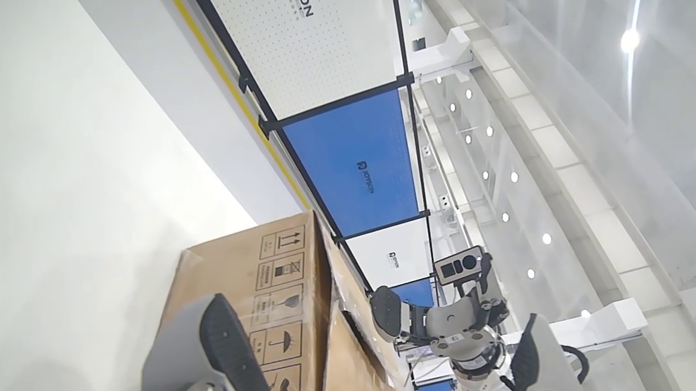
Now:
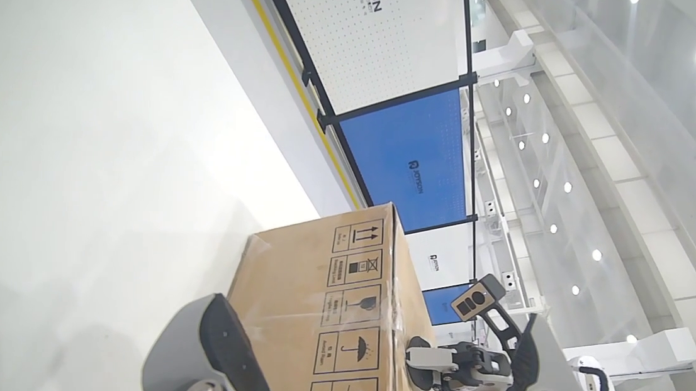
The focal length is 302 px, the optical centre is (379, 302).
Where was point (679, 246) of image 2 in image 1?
[619, 223]
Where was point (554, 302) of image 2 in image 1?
[512, 287]
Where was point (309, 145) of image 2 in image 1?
[253, 153]
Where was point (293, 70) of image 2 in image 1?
[229, 78]
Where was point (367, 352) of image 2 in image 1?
[291, 344]
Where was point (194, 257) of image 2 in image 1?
[125, 276]
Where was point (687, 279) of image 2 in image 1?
[629, 253]
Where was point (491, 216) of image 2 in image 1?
[446, 210]
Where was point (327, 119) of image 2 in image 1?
[269, 125]
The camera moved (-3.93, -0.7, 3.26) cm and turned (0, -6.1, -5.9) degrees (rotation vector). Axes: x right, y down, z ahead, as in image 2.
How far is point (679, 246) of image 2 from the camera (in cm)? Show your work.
Match in image 1: (619, 223)
Lens distortion: too large to triangulate
Estimated depth: about 436.8 cm
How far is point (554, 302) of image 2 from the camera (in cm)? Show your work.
Match in image 1: (512, 287)
Lens distortion: small
Without the rotation = (512, 287) rotated by (0, 6.1, 5.9) degrees = (553, 302)
Disparity in x = 553 - 554 = -1 px, too small to triangulate
Estimated depth: about 637.0 cm
